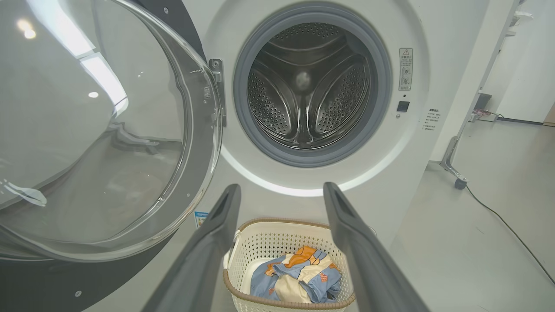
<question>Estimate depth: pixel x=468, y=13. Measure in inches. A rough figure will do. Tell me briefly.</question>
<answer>About 14 inches.</answer>
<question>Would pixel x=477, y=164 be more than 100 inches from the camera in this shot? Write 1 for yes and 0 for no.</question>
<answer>0</answer>
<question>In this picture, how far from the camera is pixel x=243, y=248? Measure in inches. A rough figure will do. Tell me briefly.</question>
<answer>Roughly 22 inches.</answer>
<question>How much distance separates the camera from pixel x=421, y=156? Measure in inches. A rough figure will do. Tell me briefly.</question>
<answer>19 inches, roughly.</answer>
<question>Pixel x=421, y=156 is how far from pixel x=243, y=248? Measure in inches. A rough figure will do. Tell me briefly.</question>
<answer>19 inches or so.</answer>
